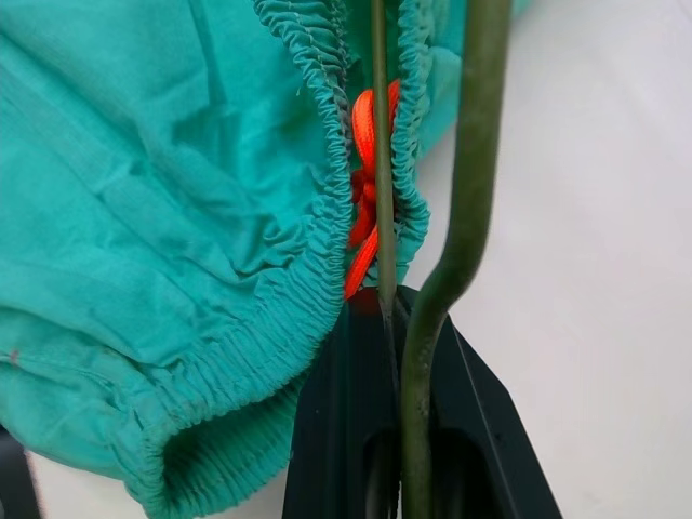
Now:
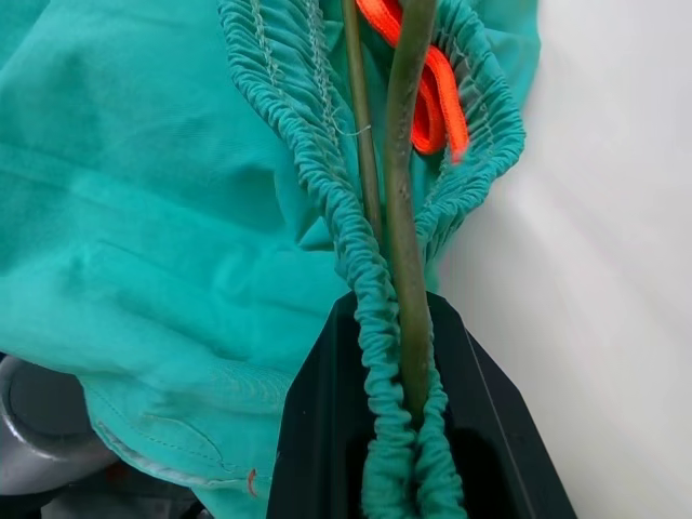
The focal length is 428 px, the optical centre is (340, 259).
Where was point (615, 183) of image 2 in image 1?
[560, 465]
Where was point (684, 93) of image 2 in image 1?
[625, 382]
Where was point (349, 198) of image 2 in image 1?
moved
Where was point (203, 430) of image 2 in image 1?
out of view
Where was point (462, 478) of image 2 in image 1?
on the gripper
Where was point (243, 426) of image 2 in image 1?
out of view
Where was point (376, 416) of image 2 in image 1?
moved
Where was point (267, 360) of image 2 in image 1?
out of view
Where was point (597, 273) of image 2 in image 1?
out of view
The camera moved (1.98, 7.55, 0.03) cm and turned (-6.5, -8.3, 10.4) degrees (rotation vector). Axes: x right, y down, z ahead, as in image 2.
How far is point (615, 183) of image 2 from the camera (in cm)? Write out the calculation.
In image 1: (560, 465)
Lens distortion: small
Without the rotation = (560, 465) rotated by (6.5, 8.3, -10.4) degrees = (665, 375)
Disparity in y = 375 - 183 = 192 px
Pixels from centre = 375 - 259 = 116 px
Depth = (focal length * move down - pixels from centre * move ahead) / disparity = (428 * 7.55 - 116 * 0.03) / 192 = (3231.4 - 3.48) / 192 = 3227.92 / 192 = 16.8 cm
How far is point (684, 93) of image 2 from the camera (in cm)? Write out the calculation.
In image 1: (625, 382)
Lens distortion: small
Without the rotation = (625, 382) rotated by (6.5, 8.3, -10.4) degrees = (733, 279)
Disparity in y = 279 - 93 = 186 px
Pixels from centre = 279 - 259 = 20 px
Depth = (focal length * move down - pixels from centre * move ahead) / disparity = (428 * 7.55 - 20 * 0.03) / 186 = (3231.4 - 0.6) / 186 = 3230.8 / 186 = 17.4 cm
